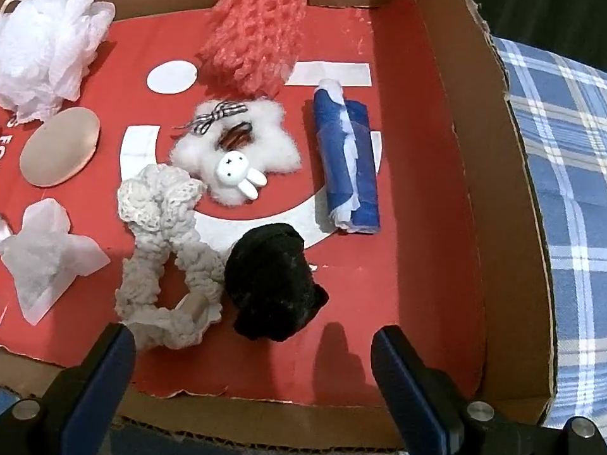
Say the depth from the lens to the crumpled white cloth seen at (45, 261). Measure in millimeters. 160 mm
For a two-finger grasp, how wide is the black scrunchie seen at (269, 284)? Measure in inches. 1.3 in
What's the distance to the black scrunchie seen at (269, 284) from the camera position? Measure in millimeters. 132 mm
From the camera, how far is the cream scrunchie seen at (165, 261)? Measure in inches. 6.6 in
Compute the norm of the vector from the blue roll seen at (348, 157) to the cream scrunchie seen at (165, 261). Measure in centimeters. 9.2 cm
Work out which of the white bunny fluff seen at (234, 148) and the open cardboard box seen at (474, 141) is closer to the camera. The open cardboard box
